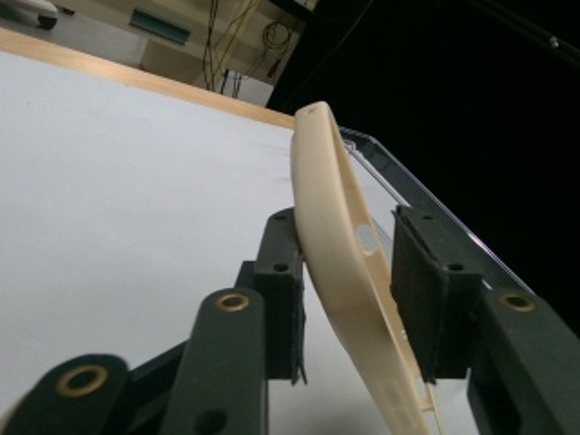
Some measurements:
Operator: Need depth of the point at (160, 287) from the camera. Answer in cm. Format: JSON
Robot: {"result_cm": 23.2}
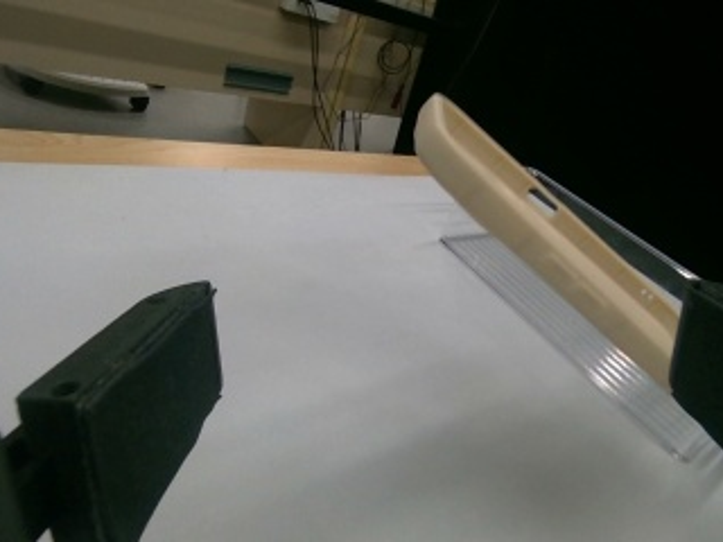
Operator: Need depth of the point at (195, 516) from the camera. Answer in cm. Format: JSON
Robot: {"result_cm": 18.6}
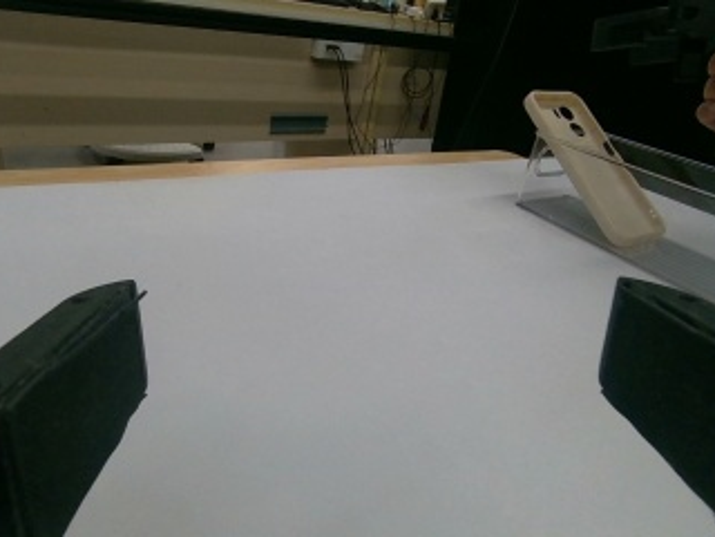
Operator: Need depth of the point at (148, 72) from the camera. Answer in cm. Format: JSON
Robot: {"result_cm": 128.9}
